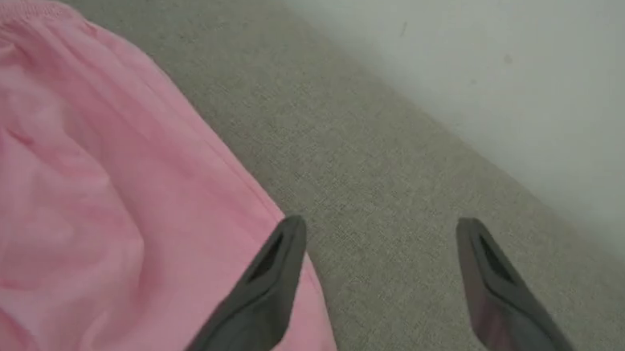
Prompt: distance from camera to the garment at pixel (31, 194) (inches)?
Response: 8.6

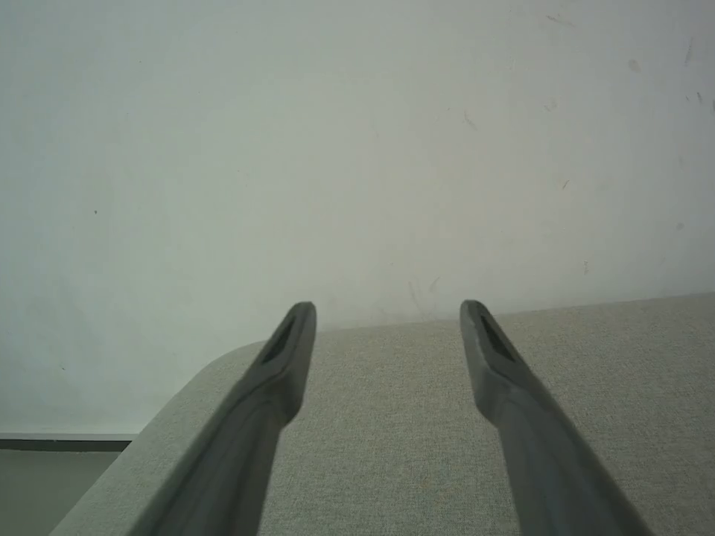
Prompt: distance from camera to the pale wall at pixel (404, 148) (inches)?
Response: 19.1

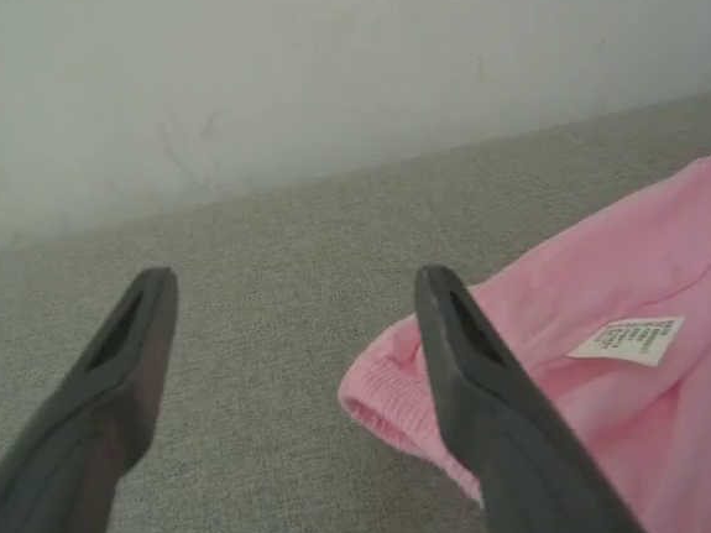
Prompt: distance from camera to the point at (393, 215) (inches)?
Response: 13.5

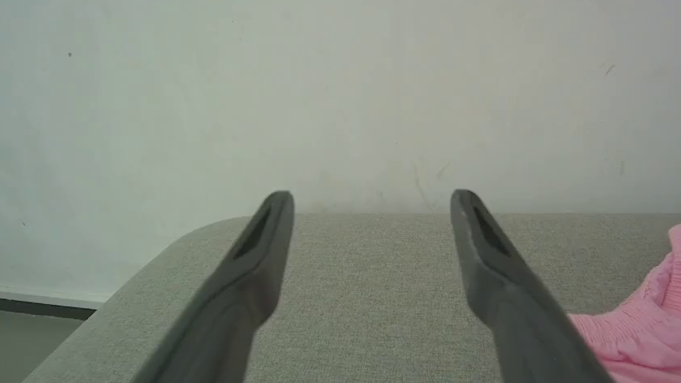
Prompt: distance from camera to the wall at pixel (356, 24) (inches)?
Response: 18.2

